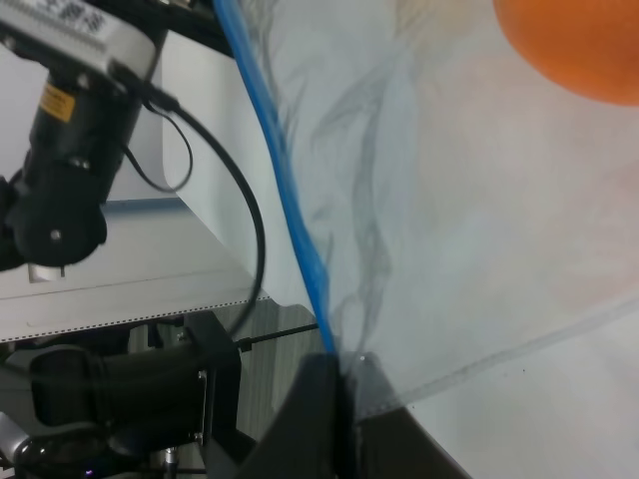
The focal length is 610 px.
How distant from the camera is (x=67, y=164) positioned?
40.5cm

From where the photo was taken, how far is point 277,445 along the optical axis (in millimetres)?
85

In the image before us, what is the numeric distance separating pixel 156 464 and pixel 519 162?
486 millimetres

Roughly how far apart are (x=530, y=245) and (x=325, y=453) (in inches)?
9.17

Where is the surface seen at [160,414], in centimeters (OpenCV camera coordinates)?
(-14.3, 15.4, 54.0)

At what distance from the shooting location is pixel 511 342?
312 millimetres

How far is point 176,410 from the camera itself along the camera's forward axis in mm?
547

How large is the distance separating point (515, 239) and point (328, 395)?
22.4cm

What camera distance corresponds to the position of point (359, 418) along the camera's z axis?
92 mm

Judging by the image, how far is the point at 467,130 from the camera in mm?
317

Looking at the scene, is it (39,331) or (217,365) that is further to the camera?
(39,331)

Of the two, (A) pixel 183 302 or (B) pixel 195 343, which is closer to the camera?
(B) pixel 195 343

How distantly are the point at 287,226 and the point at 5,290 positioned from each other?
0.910 metres

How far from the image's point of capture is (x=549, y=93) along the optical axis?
0.264 meters

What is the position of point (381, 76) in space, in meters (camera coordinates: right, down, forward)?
(0.036, -0.099, 0.368)

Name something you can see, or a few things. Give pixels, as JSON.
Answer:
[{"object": "blue strip", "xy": [280, 170]}, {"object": "orange fruit", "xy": [579, 40]}]

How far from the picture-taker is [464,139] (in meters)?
0.320

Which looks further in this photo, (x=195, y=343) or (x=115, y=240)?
(x=115, y=240)
